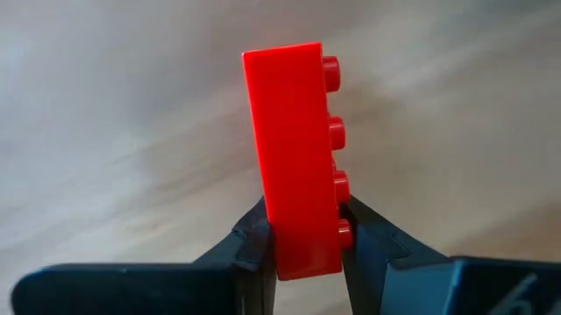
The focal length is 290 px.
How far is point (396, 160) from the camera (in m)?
0.119
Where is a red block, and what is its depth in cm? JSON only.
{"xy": [298, 157], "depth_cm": 7.6}
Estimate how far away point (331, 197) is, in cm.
7.8
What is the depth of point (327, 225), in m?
0.080
